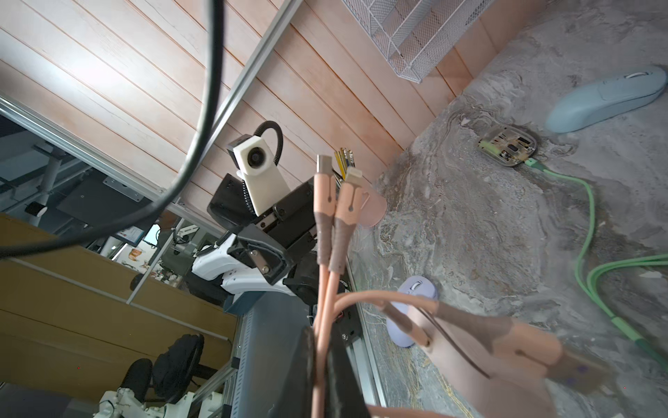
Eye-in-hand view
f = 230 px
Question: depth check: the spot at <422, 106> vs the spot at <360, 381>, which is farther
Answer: The spot at <422, 106>.

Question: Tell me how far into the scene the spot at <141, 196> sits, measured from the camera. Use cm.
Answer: 79.0 centimetres.

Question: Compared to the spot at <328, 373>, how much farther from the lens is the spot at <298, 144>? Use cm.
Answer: 61.1 centimetres.

